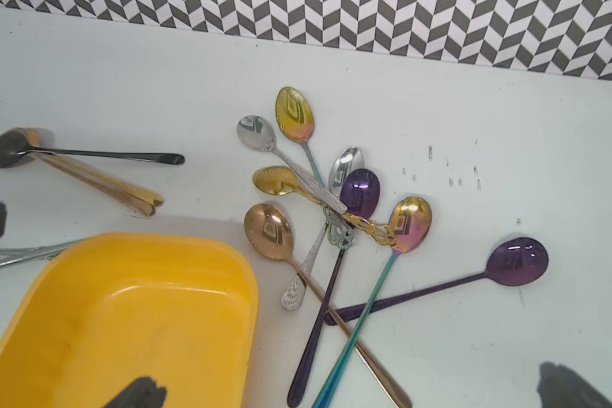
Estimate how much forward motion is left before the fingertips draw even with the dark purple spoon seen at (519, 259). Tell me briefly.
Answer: About 225 mm along the axis.
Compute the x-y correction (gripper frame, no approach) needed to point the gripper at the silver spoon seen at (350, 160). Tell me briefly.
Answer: Go 27 mm to the right and 103 mm down.
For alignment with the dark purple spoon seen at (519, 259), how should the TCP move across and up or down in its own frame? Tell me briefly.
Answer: Shift 179 mm to the right and 148 mm down.
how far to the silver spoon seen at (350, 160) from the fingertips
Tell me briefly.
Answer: 343 mm.
